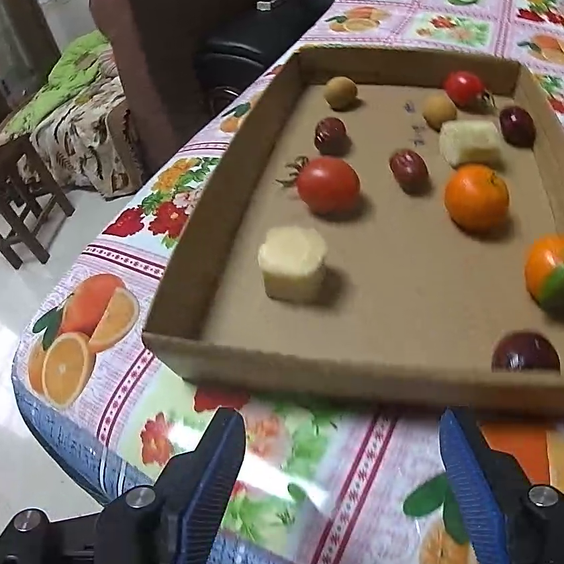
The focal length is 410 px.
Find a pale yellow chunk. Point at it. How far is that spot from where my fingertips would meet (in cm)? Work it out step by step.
Where the fingertips would meet: at (340, 415), depth ≈ 13.1 cm
Pale yellow chunk: at (293, 254), depth ≈ 18.7 cm
Forward = object depth - fingertip depth = 18.7 - 13.1 = 5.6 cm
Right of the fingertips ≈ -2.2 cm
Down from the fingertips ≈ -5.9 cm
Total distance = √(forward² + right² + down²) = √(5.6² + (-2.2)² + (-5.9)²) = 8.4 cm
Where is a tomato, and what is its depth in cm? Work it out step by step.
Location: (326, 184)
Edge pixels: (296, 187), (360, 182)
Size in the image = √((360 - 296)² + (187 - 182)²) = 64 px
Real size ≈ 3.5 cm
Depth = focal length · real size / size in the image = 410 · 3.5 / 64 = 22.4 cm
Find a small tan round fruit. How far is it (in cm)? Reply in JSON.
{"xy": [341, 93], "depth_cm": 29.6}
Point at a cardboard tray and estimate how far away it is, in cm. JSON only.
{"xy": [408, 320], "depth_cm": 19.2}
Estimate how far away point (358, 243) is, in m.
0.222
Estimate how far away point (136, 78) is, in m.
1.091
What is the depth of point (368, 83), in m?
0.335
